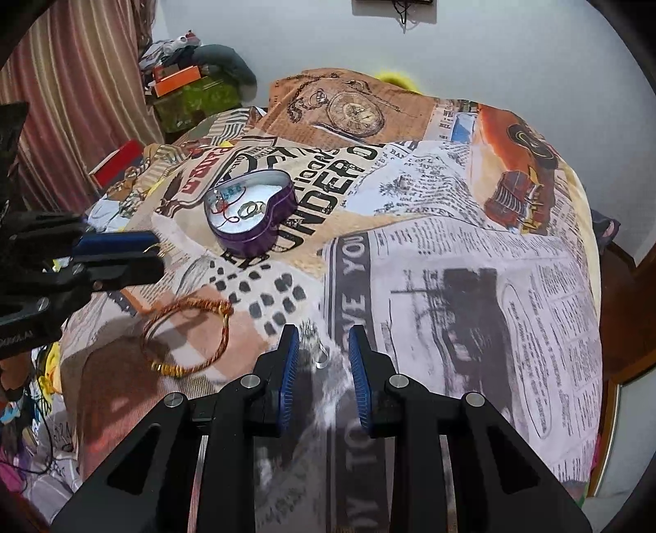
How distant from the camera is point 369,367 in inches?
3.51

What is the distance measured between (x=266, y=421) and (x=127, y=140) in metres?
1.973

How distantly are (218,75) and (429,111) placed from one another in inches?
53.59

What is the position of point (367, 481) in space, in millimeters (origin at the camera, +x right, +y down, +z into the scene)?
(23, 99, 88)

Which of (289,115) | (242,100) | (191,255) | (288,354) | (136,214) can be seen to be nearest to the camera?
(288,354)

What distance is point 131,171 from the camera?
2.361 ft

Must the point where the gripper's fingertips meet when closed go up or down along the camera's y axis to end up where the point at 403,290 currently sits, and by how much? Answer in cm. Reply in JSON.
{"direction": "up", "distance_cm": 2.3}

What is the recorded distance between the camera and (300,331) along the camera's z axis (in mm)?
152

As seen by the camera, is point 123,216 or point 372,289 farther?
point 123,216

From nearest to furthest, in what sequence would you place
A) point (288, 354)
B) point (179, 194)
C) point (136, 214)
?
point (288, 354) → point (179, 194) → point (136, 214)

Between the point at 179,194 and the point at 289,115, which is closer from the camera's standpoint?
the point at 179,194

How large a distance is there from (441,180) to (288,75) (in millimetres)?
1473

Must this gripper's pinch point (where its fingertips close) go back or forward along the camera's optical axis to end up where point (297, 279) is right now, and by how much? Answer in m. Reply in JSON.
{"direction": "forward", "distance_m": 0.041}

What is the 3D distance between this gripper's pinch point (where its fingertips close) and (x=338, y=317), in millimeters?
33

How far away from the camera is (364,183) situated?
277 millimetres

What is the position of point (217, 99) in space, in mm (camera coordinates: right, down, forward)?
(-655, -1102, 1252)

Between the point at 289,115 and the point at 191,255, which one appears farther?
the point at 289,115

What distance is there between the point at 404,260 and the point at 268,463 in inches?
6.16

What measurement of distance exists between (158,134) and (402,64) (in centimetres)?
161.1

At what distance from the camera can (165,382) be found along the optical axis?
0.122 meters

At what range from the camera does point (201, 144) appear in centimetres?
85.7

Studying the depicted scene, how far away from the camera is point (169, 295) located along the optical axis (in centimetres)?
20.9

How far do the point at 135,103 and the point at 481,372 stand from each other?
203.2 cm

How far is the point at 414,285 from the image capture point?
6.76 inches

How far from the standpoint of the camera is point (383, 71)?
984mm

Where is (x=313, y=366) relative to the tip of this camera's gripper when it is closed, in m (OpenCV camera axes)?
(-0.005, 0.017, 0.007)

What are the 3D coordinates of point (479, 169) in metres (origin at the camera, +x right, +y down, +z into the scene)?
(0.247, -0.158, 0.310)
